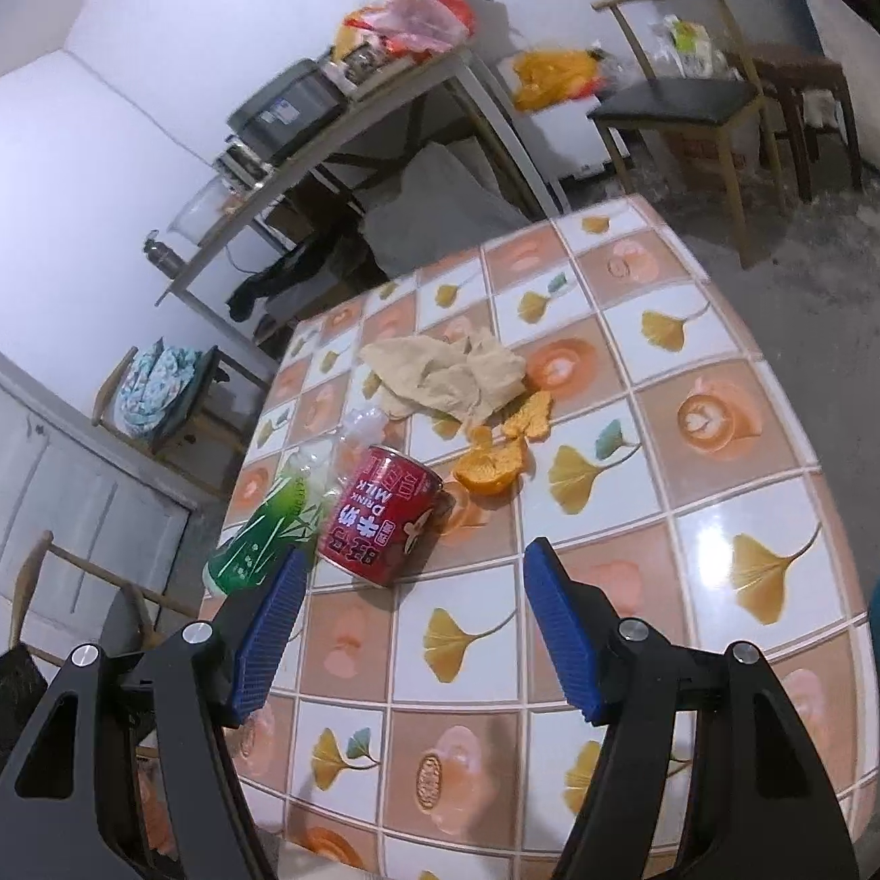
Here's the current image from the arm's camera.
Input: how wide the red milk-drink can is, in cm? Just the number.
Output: 6.1
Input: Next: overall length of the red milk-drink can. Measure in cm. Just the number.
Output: 8.8
